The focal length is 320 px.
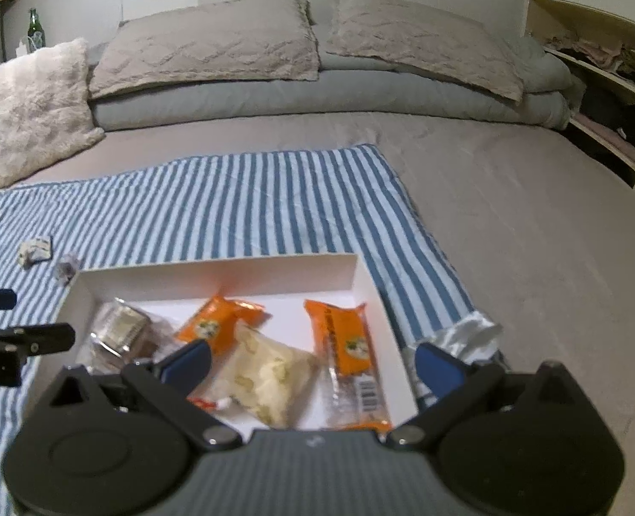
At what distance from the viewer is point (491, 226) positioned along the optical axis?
481 mm

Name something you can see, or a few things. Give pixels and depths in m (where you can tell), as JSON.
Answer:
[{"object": "orange pack", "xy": [340, 335], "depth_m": 0.269}, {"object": "crumpled clear wrapper", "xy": [467, 335]}, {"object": "yellow pack", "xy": [267, 369], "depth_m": 0.244}]

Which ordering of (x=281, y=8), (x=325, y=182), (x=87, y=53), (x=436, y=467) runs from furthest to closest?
(x=281, y=8), (x=87, y=53), (x=325, y=182), (x=436, y=467)

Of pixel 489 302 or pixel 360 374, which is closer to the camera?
pixel 360 374

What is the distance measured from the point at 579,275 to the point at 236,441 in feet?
1.88

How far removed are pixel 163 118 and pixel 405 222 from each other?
776 mm

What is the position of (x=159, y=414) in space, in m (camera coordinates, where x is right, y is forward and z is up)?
(-0.038, 0.062, -0.037)

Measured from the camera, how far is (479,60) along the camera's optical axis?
81.6 cm

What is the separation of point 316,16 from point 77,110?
87.1 cm

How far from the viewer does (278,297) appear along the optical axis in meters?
0.34

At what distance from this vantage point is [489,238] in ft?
1.49

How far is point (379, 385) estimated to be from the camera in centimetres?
24.6

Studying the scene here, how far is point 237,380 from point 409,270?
22.7cm

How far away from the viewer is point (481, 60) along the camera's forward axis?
81.6 cm

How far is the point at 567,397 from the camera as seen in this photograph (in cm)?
6.1

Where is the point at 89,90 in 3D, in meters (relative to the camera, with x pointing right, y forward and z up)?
(-0.677, 0.663, 0.511)

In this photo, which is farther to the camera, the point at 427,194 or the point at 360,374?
the point at 427,194

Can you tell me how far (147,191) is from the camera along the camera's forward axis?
1.639ft
